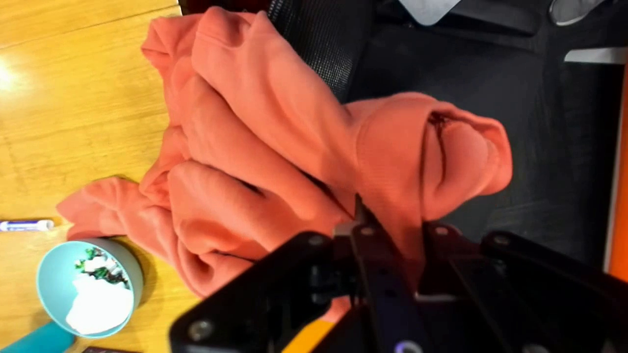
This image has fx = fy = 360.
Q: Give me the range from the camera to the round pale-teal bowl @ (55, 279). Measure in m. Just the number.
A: 0.636
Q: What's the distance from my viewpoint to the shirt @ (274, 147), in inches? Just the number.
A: 7.1
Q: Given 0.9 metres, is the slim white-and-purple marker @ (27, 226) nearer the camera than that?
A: yes
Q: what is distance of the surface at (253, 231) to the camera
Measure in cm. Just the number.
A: 19.6
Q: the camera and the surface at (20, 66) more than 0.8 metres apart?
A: no
